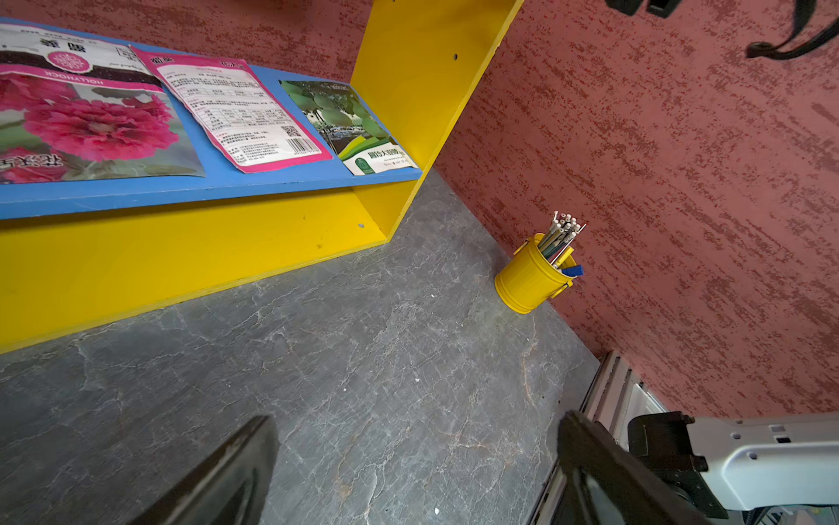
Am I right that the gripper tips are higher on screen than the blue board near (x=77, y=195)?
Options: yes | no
no
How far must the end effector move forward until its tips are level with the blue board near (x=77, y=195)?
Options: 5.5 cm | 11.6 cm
11.6 cm
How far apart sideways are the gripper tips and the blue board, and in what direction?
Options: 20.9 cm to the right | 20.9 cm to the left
20.9 cm to the left
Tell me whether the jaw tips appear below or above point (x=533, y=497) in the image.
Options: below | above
above
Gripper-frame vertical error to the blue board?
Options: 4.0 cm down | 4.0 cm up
4.0 cm up
